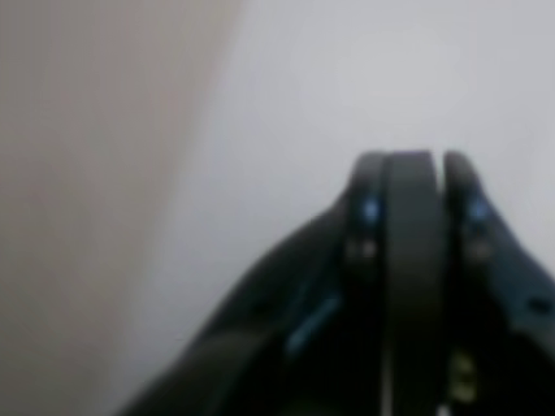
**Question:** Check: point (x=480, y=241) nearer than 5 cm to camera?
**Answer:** no

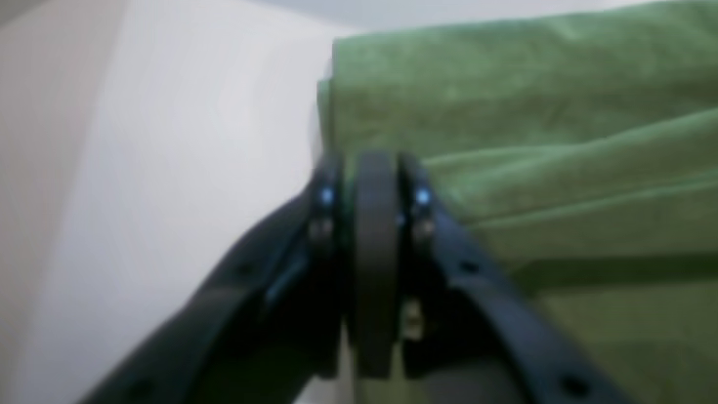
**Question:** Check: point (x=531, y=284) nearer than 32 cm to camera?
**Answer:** yes

